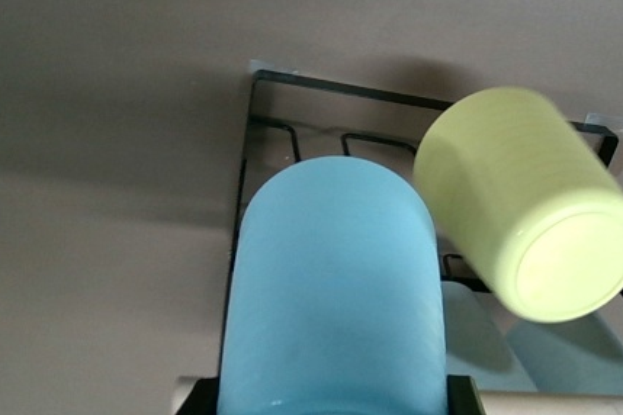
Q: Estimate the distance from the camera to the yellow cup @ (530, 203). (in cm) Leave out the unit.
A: 19.3
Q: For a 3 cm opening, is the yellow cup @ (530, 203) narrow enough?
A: no
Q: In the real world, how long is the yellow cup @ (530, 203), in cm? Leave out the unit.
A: 9.8
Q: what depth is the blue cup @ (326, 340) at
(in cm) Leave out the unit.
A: 12.7
